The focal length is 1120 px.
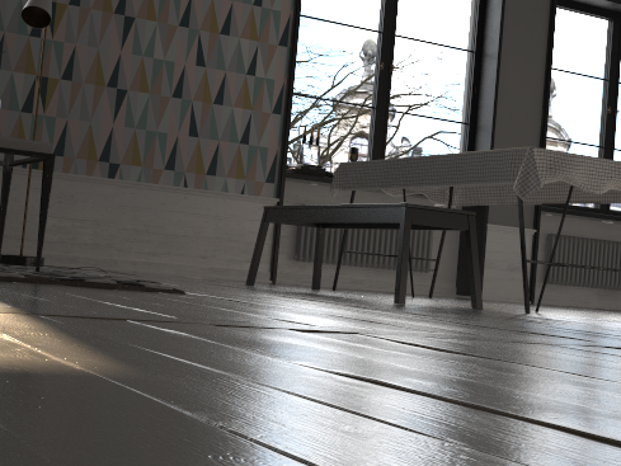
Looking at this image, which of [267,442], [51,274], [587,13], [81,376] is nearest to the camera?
[267,442]

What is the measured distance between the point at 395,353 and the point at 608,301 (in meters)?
8.36

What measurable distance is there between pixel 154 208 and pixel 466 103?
2.87 meters

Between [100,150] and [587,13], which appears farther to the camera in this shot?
[587,13]

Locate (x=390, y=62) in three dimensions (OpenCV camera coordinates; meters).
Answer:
(0.62, -1.31, 8.61)

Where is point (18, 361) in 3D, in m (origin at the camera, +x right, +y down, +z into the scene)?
(-0.29, 0.13, 1.15)

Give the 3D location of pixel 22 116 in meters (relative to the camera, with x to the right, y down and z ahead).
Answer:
(-1.81, -0.74, 7.15)

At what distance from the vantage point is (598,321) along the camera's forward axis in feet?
16.1

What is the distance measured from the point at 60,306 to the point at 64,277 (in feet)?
5.04

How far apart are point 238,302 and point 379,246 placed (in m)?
5.25

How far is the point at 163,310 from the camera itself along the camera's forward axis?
2.49 meters

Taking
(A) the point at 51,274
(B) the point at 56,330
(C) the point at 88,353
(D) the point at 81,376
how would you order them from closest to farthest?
1. (D) the point at 81,376
2. (C) the point at 88,353
3. (B) the point at 56,330
4. (A) the point at 51,274

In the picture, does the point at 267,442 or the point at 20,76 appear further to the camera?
the point at 20,76

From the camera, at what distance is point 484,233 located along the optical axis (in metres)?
8.75

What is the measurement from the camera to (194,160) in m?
7.68

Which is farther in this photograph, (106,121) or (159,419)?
(106,121)

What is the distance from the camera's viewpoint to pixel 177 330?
1814mm

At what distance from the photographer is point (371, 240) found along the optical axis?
8.53 m

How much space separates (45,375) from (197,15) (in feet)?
22.5

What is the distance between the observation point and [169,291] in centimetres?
377

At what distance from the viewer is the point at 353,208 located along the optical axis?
18.1ft

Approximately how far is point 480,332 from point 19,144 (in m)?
2.15

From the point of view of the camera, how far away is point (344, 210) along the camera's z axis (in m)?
5.59
